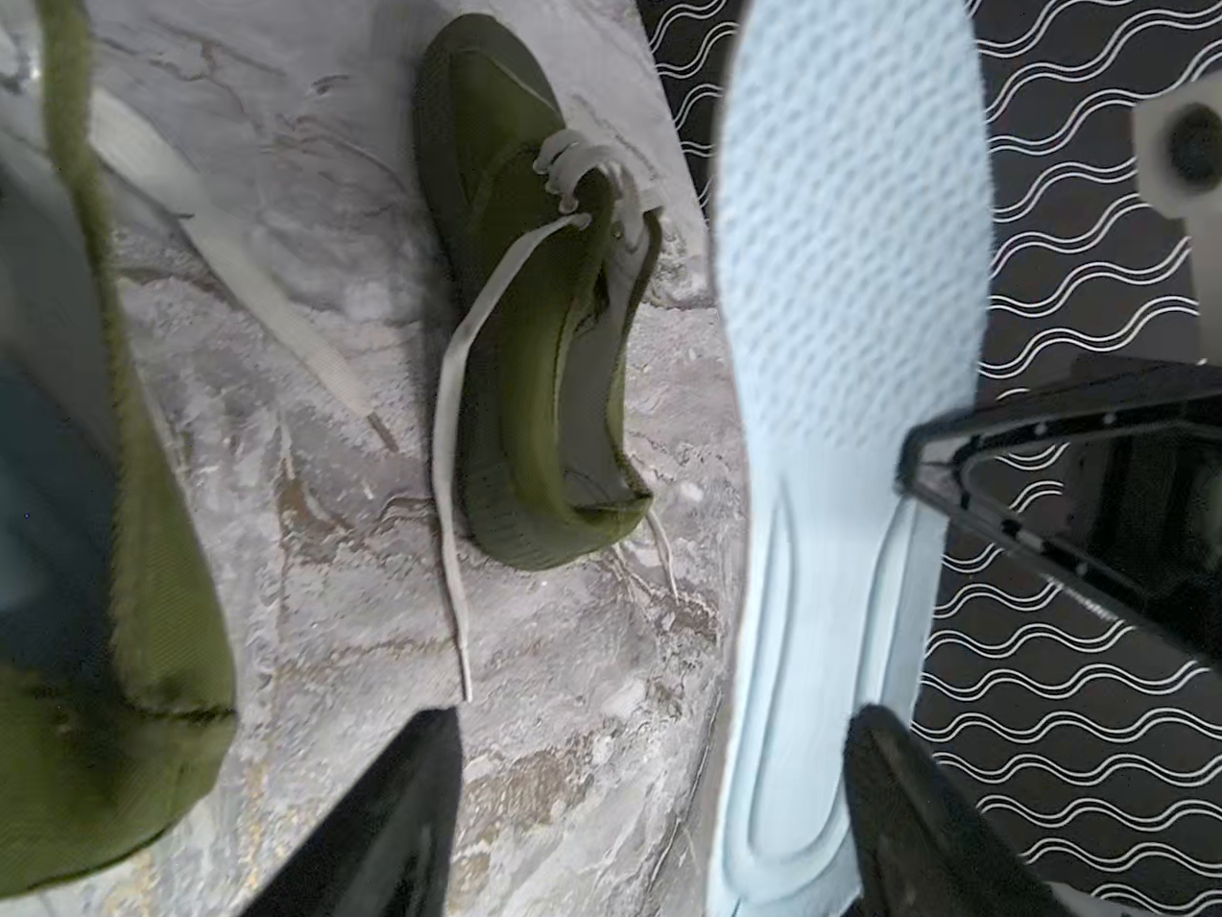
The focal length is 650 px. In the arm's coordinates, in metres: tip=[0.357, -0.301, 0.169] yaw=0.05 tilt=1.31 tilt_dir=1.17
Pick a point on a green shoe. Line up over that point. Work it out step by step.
Green shoe: at (552, 270)
Where the gripper would land: (133, 788)
Error right in the picture ≈ 0.056 m
Error up in the picture ≈ 0.175 m
Picture right, in the arm's axes = (cos(yaw), sin(yaw)) = (cos(0.05), sin(0.05)) = (0.999, 0.050)
Picture up, in the arm's axes = (-sin(yaw), cos(yaw)) = (-0.050, 0.999)
Move = error right × picture right + error up × picture up = 0.056 × (0.999, 0.050) + 0.175 × (-0.050, 0.999) = (0.047, 0.178) m
Target = tip + move = (0.357, -0.301) + (0.047, 0.178) = (0.404, -0.123) m
Distance to move = √(0.047² + 0.178²) = 0.184 m
Lined up before the move (within 0.02 m)? 0.184 ≥ 0.02, so no
